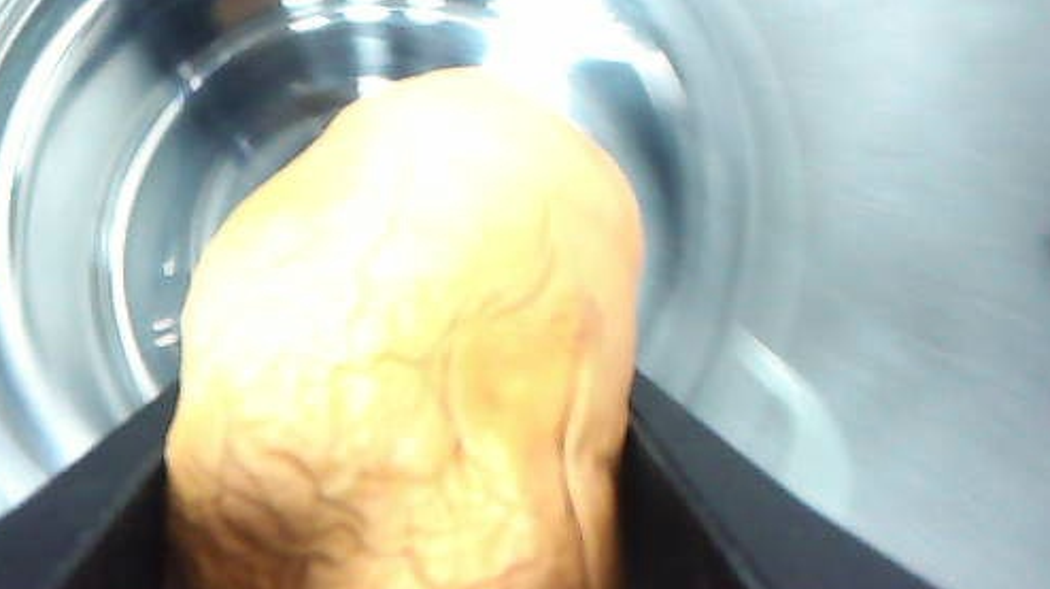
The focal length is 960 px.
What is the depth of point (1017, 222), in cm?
39.1
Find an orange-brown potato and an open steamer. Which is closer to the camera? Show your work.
Orange-brown potato: pixel (402, 379), depth ≈ 8.5 cm
Open steamer: pixel (243, 107), depth ≈ 37.2 cm
Depths: 8.5 < 37.2
Closer to the camera: orange-brown potato
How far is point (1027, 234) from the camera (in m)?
0.390
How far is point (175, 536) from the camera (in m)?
0.099
